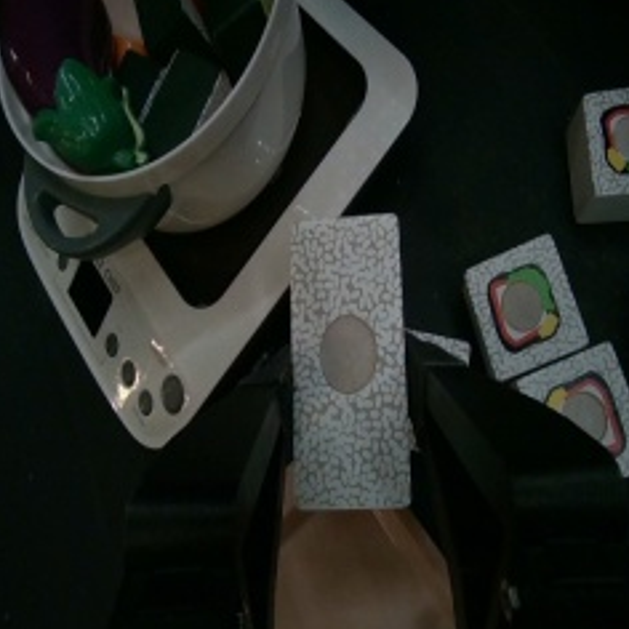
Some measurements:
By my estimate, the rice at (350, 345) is 5.1 inches from the camera.
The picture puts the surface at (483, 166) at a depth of 8.0 inches.
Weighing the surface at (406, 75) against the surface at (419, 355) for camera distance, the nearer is the surface at (419, 355).
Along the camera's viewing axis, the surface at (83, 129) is 6.0 inches out.
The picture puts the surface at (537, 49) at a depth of 8.3 inches.
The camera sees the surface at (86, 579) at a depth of 8.2 inches.
